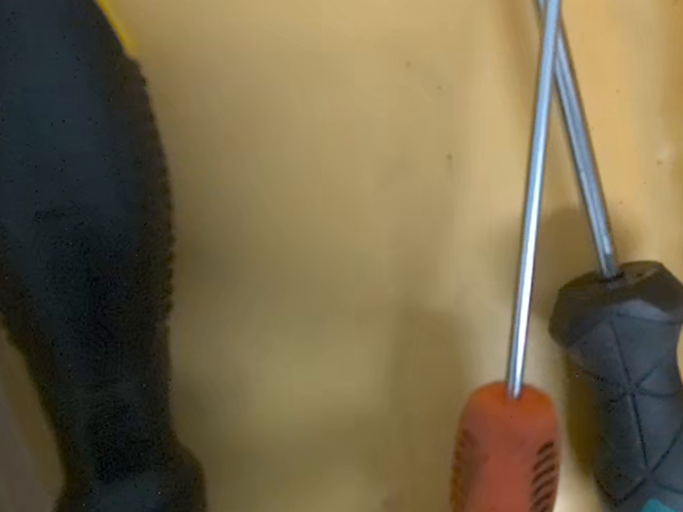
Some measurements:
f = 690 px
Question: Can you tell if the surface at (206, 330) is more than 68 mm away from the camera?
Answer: Yep.

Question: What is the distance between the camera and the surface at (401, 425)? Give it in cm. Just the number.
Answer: 13.6

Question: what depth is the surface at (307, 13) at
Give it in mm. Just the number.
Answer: 128

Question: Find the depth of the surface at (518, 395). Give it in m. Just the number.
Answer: 0.112

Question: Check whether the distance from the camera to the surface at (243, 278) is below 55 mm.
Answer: Nope.

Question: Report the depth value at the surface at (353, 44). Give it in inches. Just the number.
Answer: 5.1

